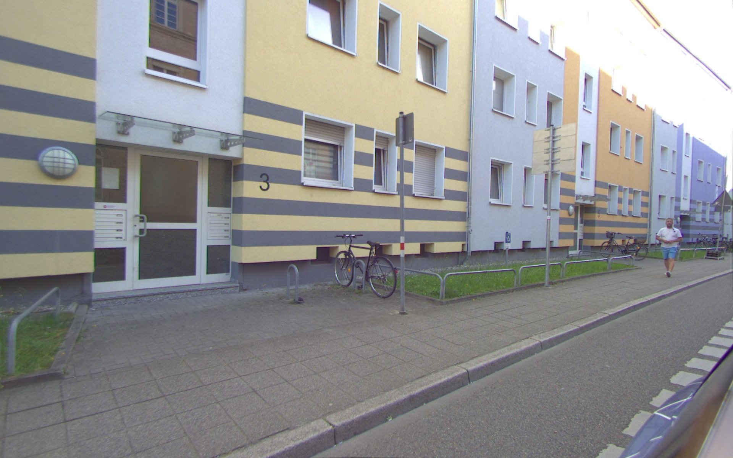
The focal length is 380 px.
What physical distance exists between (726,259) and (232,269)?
21.3m

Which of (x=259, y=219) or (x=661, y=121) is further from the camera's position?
(x=661, y=121)

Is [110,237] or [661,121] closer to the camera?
[110,237]

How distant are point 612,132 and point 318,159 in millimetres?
16817

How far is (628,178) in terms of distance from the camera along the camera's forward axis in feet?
60.8

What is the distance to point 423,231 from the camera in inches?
381

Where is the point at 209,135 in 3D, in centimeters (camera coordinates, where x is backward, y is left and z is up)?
(-618, 249, 140)

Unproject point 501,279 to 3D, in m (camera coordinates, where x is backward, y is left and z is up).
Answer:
(-8.00, -2.96, -1.11)

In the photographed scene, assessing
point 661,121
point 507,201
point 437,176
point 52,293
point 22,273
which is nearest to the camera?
point 52,293

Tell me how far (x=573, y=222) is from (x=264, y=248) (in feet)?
43.0

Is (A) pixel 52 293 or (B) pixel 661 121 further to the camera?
(B) pixel 661 121

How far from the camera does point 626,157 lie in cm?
1844

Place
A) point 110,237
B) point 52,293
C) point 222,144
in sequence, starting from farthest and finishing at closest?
1. point 222,144
2. point 110,237
3. point 52,293

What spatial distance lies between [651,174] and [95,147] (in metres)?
25.0

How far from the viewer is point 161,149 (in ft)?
19.9

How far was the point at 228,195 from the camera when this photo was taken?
6.81m

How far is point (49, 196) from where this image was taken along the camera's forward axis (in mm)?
4811

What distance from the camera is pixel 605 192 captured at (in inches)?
665

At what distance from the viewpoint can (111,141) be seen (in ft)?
18.3

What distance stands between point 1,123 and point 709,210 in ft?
121

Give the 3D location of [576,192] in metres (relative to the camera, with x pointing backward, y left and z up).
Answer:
(-15.17, -8.59, 1.24)

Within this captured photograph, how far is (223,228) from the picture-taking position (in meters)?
6.73

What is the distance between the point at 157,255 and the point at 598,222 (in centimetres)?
1722
